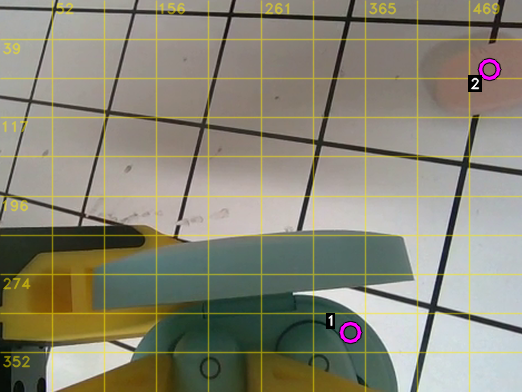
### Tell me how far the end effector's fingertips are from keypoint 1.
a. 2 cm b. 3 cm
b.

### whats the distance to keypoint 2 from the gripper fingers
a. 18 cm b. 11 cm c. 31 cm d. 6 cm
c.

